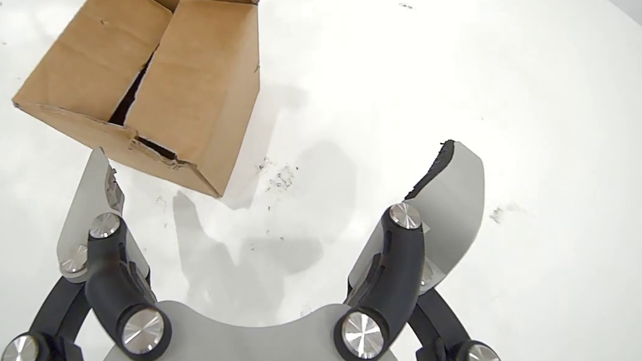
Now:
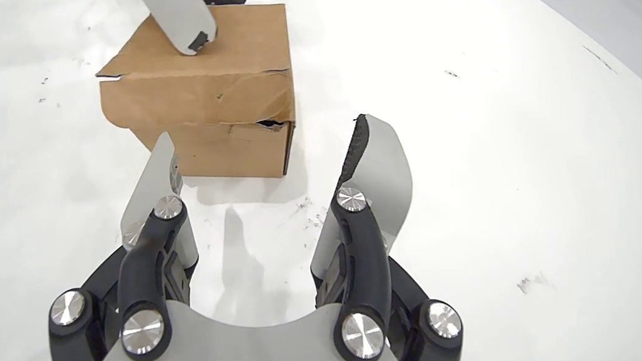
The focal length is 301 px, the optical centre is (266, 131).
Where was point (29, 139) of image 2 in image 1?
out of view
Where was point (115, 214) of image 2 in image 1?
[55, 206]
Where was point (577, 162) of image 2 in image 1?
[541, 86]
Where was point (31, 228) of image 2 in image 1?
out of view
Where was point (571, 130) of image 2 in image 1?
[533, 55]
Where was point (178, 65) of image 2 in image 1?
moved
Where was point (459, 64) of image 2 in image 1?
out of view
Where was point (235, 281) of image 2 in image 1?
[197, 257]
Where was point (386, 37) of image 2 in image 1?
out of view
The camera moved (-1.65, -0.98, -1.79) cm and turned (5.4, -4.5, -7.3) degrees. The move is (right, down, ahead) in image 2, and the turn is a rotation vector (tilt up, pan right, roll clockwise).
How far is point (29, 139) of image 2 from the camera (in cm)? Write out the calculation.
Same point in image 1: out of view, so can't triangulate
Depth ≈ 23.4 cm
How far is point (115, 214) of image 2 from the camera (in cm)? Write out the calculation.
Same point in image 1: (55, 206)
Lens distortion: small
Corrected for the turn = (55, 206) rotated by (-5.4, 4.5, 7.3) degrees = (75, 207)
Disparity in x = 75 − 115 = -40 px
Pixels from centre = 75 − 266 = -191 px
Depth = (focal length × move right − pixels from centre × move ahead) ÷ disparity = (301 × (-1.65) − (-191) × (-1.79)) ÷ (-40) = (-496.65 − 341.89) ÷ (-40) = -838.54 ÷ (-40) = 21.0 cm
